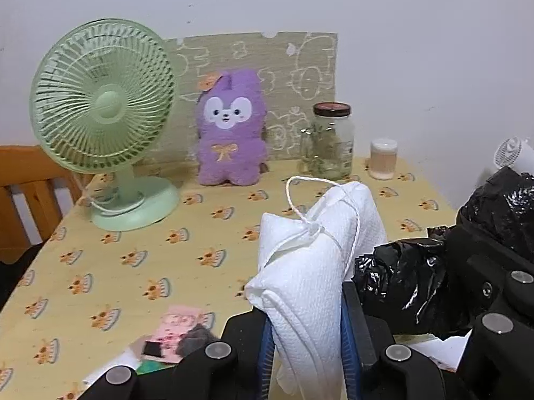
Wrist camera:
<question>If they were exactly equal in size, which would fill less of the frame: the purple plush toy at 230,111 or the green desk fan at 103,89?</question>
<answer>The purple plush toy.</answer>
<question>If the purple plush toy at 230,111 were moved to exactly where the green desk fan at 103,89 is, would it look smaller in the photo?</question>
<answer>No.</answer>
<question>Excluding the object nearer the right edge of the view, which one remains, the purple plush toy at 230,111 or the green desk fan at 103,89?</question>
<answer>The green desk fan.</answer>
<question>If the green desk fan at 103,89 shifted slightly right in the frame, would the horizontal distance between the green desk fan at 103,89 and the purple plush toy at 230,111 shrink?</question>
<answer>Yes.</answer>
